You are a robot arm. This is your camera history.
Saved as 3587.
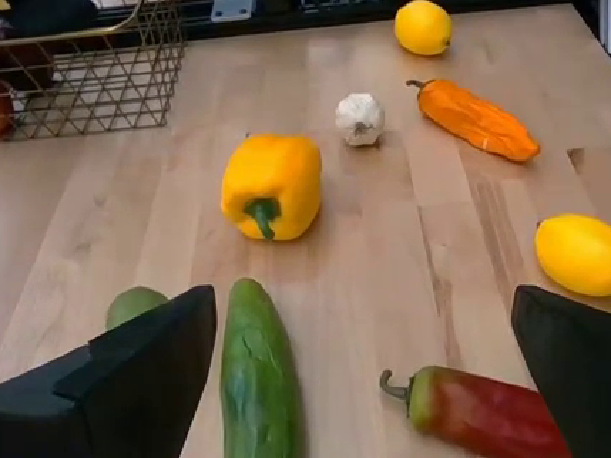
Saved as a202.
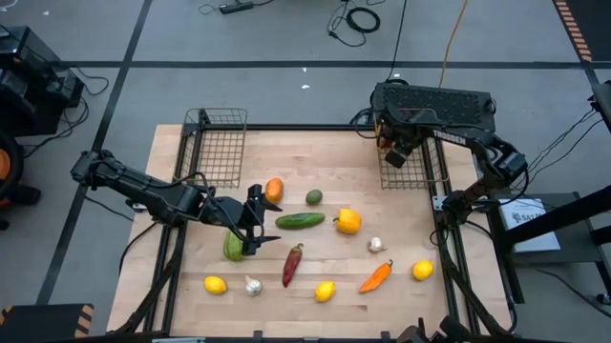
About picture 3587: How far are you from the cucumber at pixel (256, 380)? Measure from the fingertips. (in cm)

18.0 cm

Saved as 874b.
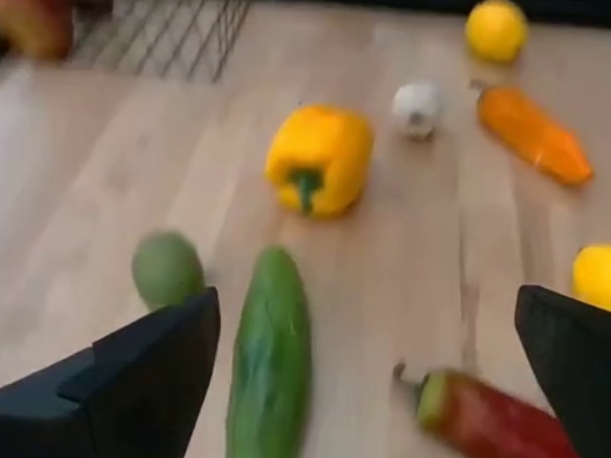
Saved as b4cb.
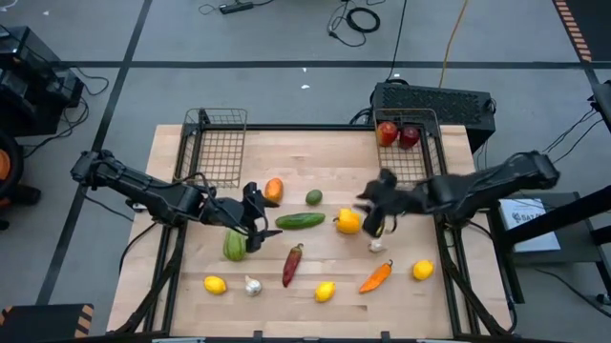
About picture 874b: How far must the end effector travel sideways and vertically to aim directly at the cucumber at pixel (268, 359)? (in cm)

Left: 4.2 cm / down: 10.1 cm

